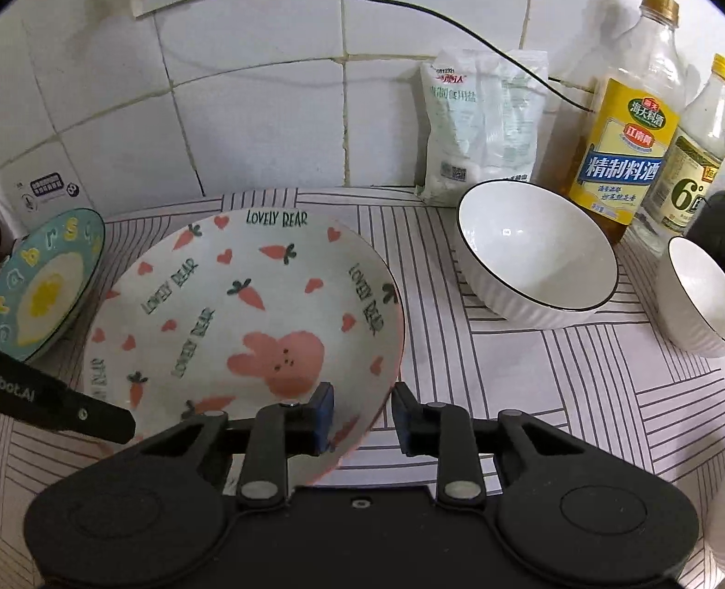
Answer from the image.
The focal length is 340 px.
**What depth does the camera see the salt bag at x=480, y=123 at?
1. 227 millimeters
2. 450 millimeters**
1

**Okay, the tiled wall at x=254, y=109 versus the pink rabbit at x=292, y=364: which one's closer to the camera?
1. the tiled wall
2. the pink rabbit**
2

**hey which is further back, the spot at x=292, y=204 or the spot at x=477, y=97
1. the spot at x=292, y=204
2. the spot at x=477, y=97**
1

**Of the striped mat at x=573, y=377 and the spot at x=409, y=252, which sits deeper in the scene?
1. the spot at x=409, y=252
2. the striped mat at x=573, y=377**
1

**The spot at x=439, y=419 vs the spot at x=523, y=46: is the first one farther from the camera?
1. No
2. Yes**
1

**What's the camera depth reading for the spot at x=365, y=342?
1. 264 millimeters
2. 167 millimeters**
2

